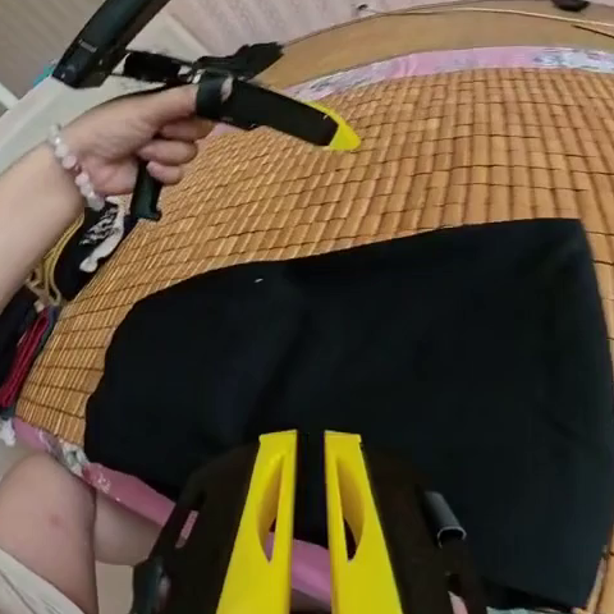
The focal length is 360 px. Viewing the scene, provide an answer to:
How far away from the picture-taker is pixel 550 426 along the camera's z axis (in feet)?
0.584

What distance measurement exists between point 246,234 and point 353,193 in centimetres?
14.4

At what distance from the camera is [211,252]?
19.11 inches

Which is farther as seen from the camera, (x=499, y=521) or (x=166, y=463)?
(x=166, y=463)

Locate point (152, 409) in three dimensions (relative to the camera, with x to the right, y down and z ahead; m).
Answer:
(-0.145, 0.088, 0.307)

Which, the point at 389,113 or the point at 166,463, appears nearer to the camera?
the point at 166,463

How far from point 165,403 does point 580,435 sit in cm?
32.3

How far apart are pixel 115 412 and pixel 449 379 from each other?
1.038 feet

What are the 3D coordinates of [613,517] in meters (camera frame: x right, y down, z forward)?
(0.178, 0.100, 0.134)

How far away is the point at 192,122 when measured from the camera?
238 millimetres

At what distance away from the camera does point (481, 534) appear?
0.157 metres

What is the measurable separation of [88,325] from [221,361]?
1.285 feet

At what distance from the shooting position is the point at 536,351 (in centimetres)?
21.2

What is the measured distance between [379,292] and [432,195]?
0.460ft

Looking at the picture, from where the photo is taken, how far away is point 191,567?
58 millimetres

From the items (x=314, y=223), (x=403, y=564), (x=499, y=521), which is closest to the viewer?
(x=403, y=564)

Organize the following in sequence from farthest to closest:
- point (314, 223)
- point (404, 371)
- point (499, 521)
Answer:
point (314, 223), point (404, 371), point (499, 521)

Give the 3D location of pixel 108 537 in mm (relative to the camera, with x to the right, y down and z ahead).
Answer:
(-318, 330, 421)

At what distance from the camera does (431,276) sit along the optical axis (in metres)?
0.288

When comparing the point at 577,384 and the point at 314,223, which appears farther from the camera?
the point at 314,223

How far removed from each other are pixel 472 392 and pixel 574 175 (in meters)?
0.273

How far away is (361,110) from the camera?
575mm

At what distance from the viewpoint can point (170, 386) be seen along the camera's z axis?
30.9 centimetres
